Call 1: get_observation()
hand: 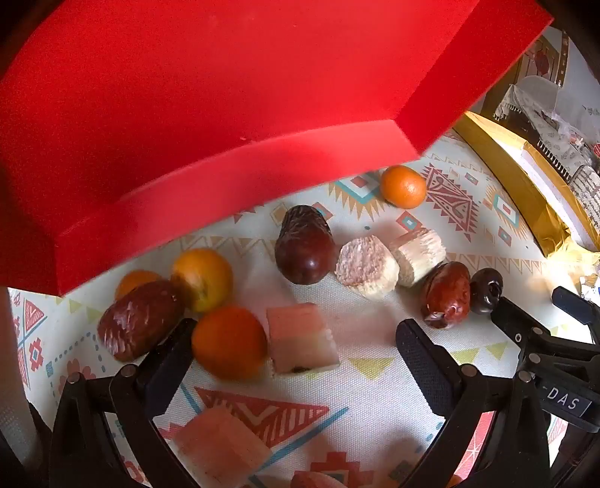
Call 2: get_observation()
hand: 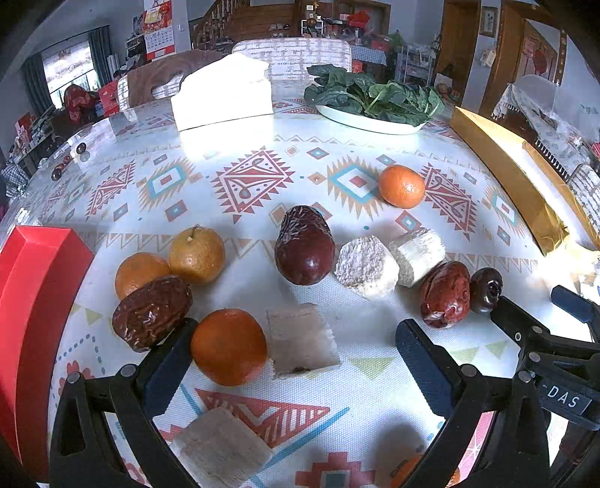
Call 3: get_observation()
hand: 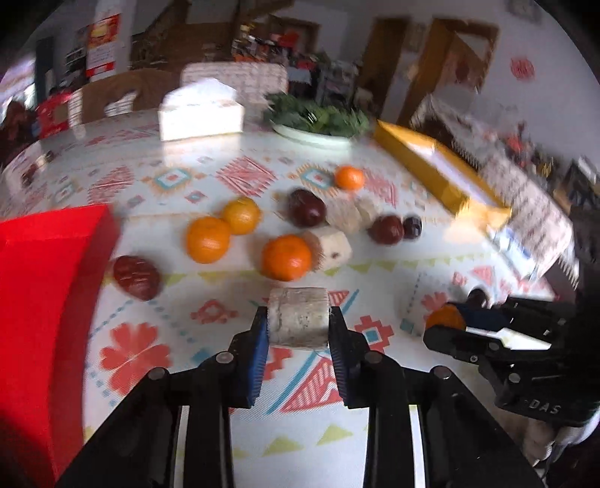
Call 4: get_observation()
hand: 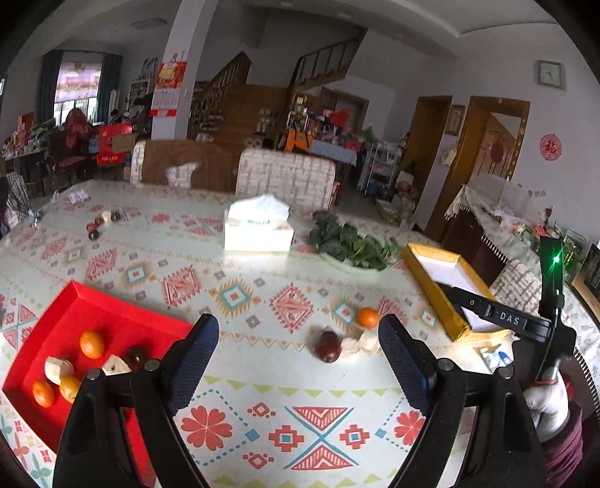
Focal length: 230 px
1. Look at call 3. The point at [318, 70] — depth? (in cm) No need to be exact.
Maybe 301cm.
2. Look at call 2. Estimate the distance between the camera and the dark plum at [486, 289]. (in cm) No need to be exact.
Close to 10cm.
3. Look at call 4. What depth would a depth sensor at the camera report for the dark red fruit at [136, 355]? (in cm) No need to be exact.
Depth: 20cm.
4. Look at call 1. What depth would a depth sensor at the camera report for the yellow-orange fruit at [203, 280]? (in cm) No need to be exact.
Depth: 10cm.
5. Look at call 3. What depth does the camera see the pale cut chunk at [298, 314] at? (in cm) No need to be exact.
I'd estimate 11cm.
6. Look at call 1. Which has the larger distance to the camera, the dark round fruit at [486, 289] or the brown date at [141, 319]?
The dark round fruit, it's more distant.
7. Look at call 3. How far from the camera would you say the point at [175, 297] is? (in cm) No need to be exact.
Close to 14cm.
